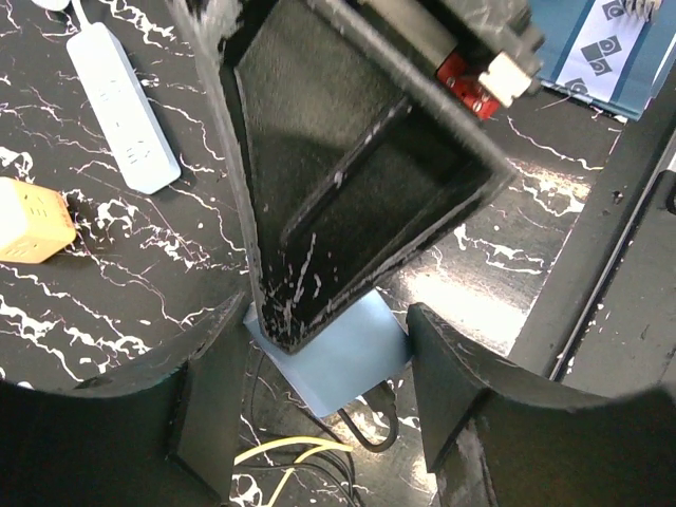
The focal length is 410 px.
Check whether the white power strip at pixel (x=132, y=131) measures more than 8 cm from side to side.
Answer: No.
